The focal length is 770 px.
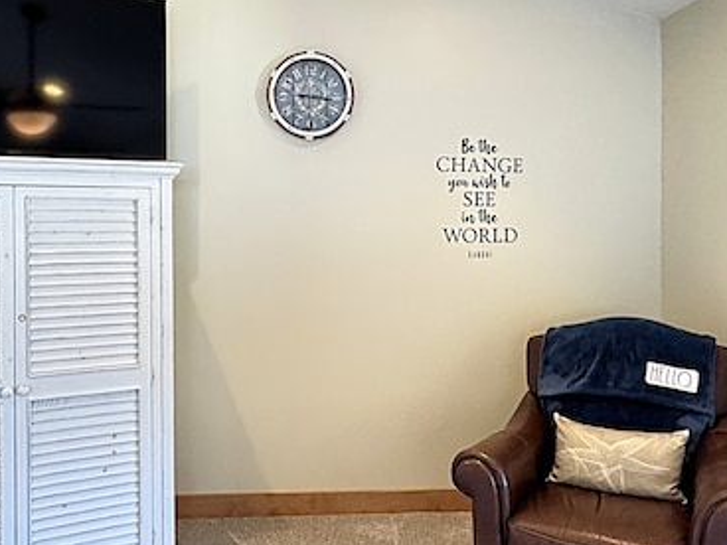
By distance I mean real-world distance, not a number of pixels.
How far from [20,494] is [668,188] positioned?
10.1 ft

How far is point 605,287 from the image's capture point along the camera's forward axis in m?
3.80

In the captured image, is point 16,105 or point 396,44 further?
point 396,44

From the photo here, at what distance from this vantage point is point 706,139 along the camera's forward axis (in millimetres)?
3413

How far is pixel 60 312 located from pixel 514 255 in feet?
6.93

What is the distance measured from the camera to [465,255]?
3.68 metres

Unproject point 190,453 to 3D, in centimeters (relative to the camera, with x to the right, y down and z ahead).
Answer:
(-80, 83, 350)

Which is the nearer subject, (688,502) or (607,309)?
(688,502)

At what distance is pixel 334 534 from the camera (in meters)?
3.39

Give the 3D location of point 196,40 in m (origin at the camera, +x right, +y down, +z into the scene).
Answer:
(-0.76, -1.05, 3.39)

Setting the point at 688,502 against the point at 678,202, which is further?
the point at 678,202

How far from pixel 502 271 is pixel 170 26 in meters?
1.91

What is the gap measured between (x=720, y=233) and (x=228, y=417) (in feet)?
7.48

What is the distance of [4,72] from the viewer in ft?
8.57

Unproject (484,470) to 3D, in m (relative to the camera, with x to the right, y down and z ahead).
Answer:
(0.39, 0.63, 2.51)

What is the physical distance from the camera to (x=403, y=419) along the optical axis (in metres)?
3.70

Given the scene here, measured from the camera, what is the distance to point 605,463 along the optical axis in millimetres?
2765

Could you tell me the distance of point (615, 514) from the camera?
2.54 metres

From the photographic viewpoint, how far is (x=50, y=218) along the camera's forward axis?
8.29ft

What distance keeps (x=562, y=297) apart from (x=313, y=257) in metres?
1.22

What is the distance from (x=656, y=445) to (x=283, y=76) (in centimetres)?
215
